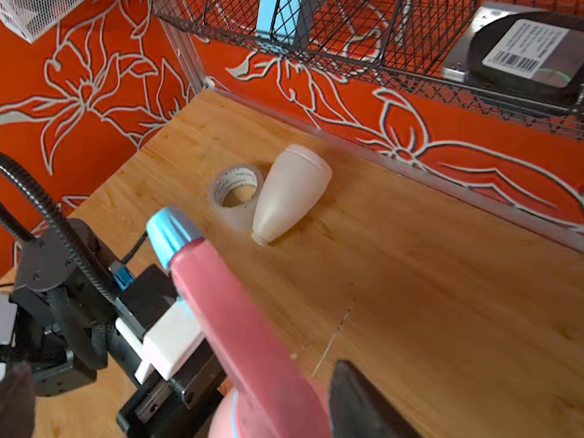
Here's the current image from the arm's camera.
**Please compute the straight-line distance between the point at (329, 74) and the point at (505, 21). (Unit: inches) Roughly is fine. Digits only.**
13

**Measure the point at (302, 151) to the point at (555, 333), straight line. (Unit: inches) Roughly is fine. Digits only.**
13

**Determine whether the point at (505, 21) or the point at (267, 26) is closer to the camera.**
point at (505, 21)

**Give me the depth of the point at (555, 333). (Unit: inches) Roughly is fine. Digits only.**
20

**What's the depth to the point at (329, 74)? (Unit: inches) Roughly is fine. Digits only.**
25

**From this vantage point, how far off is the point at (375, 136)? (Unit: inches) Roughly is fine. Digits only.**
26

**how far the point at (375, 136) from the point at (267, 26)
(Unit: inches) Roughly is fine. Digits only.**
13

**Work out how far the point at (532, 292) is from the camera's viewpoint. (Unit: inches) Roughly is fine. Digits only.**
21

